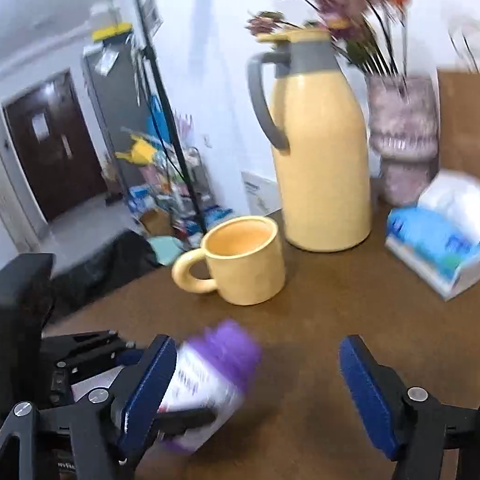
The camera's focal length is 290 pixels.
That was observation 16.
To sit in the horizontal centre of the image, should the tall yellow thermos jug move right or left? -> Left.
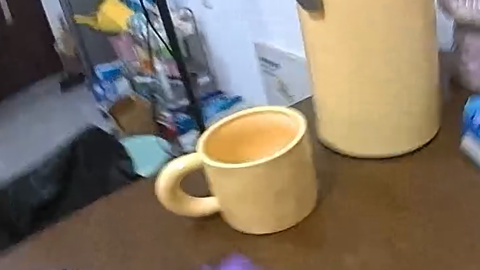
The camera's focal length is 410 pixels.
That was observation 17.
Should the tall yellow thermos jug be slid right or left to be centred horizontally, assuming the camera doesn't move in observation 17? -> Left.
